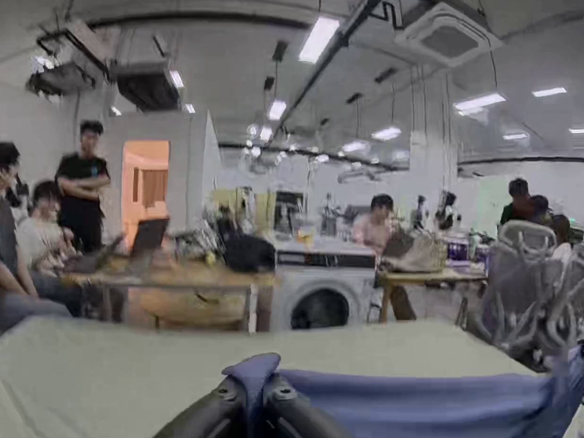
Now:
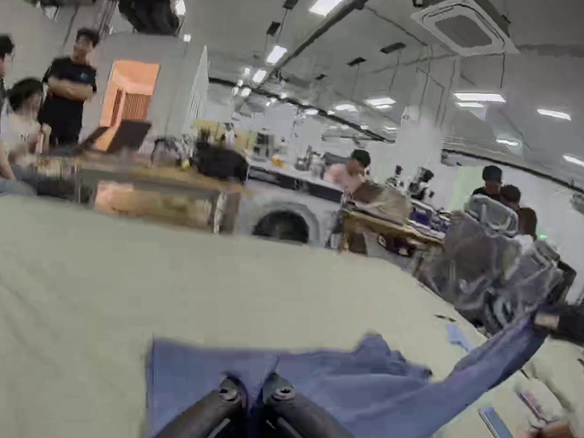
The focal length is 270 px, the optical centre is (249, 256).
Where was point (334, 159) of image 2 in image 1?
[357, 210]
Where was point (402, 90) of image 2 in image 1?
[404, 116]
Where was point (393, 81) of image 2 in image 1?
[393, 109]
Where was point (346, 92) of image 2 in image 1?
[351, 130]
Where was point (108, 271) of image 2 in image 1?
[151, 414]
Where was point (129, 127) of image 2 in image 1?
[147, 228]
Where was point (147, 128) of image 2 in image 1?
[165, 224]
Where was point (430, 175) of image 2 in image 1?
[453, 197]
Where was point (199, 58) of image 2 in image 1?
[205, 126]
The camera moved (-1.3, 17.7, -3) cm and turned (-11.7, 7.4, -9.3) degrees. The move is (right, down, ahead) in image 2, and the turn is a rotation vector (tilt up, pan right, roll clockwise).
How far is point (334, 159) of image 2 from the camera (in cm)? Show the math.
In image 1: (357, 210)
Lens distortion: too large to triangulate
Depth by eye ≈ 274.0 cm
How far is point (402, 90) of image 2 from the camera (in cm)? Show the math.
In image 1: (404, 116)
Lens distortion: too large to triangulate
Depth by eye ≈ 563.4 cm
